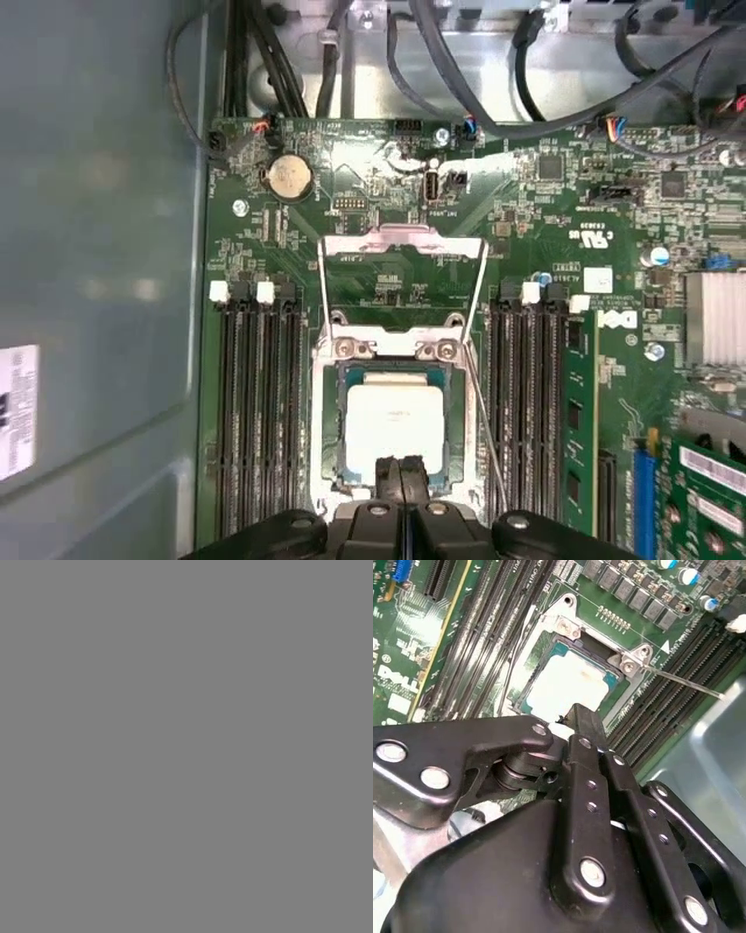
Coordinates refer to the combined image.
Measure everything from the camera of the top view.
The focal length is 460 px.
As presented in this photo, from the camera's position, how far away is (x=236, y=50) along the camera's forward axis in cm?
23.6

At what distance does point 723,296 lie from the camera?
206mm

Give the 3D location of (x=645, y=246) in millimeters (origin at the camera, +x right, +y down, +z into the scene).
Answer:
(130, -18, 216)

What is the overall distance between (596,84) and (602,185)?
0.186 ft

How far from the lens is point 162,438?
18.3cm

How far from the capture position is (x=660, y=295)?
213 mm

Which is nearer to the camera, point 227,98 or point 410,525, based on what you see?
point 410,525

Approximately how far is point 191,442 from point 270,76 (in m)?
0.181

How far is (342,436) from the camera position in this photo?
21.0 centimetres

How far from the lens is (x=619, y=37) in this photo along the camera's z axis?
0.207m

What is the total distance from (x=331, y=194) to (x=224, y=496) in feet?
0.487

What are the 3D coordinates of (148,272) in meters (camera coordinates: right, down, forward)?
(-0.082, -0.005, 0.171)

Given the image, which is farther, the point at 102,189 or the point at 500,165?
the point at 500,165

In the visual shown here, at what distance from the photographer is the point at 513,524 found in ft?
0.338

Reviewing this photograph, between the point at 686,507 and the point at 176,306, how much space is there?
22.1 centimetres

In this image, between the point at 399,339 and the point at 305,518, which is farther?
the point at 399,339

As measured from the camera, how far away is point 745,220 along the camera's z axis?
8.47 inches
